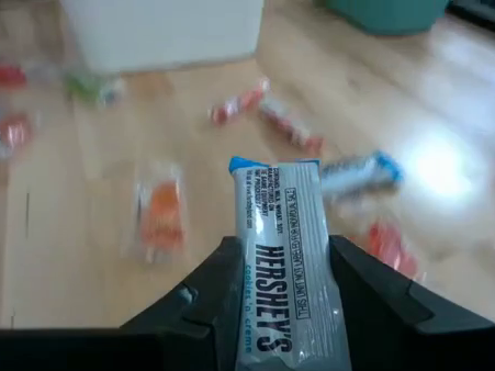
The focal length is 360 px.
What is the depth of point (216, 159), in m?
0.259
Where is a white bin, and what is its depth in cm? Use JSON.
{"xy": [139, 34], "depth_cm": 33.2}
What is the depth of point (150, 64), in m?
0.354
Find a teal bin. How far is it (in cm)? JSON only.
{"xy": [387, 17], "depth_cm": 43.7}
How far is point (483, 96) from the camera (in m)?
0.356
